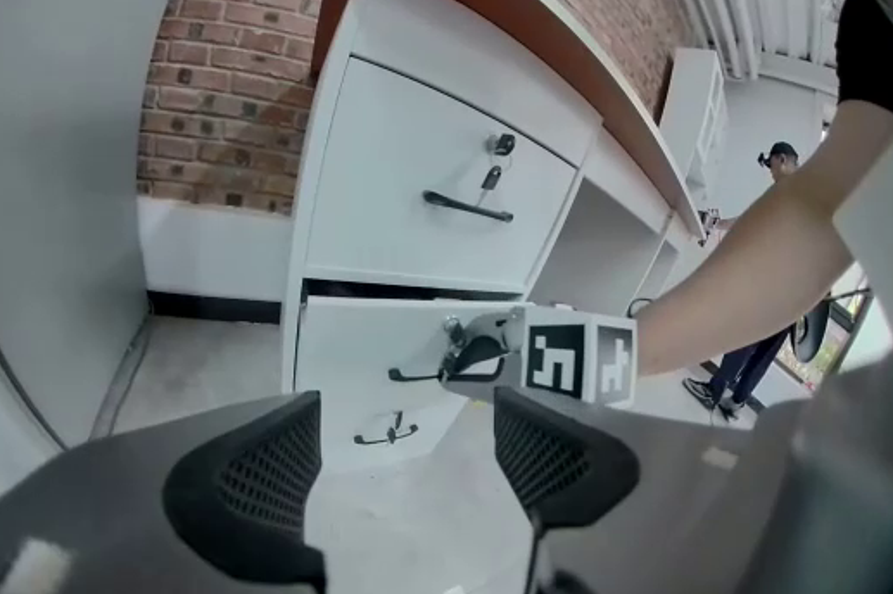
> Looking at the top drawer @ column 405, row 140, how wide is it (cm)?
About 18.5 cm
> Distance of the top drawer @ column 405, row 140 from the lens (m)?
About 0.208 m
